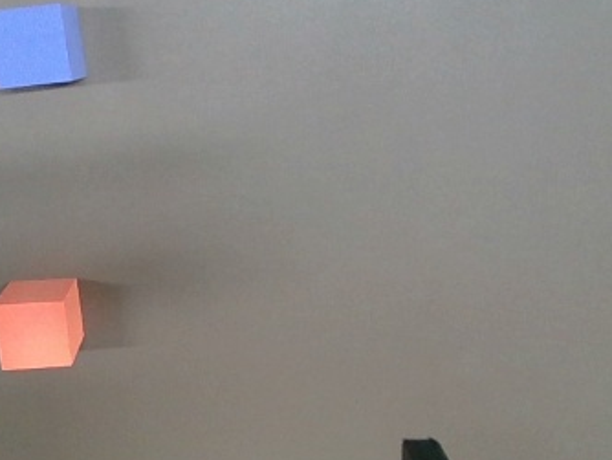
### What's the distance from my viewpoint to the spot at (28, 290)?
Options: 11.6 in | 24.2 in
24.2 in

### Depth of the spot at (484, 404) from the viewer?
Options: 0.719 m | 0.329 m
0.719 m

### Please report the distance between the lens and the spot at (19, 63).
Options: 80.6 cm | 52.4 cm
52.4 cm

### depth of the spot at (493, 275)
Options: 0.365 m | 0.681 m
0.681 m

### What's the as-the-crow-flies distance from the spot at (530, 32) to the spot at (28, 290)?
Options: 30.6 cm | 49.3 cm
49.3 cm

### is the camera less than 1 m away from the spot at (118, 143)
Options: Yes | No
Yes

